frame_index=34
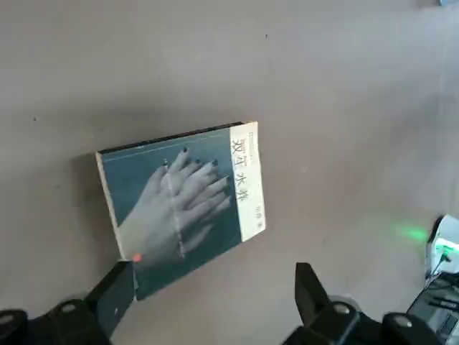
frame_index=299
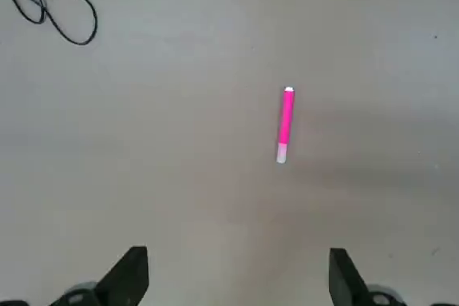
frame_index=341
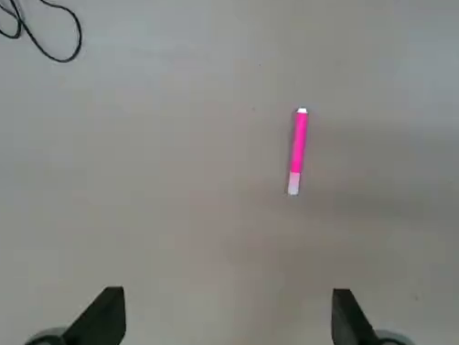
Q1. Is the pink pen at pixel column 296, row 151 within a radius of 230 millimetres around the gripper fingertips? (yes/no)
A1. No

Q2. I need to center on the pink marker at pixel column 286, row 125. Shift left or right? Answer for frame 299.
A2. Right

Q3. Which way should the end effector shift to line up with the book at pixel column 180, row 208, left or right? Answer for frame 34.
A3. Left

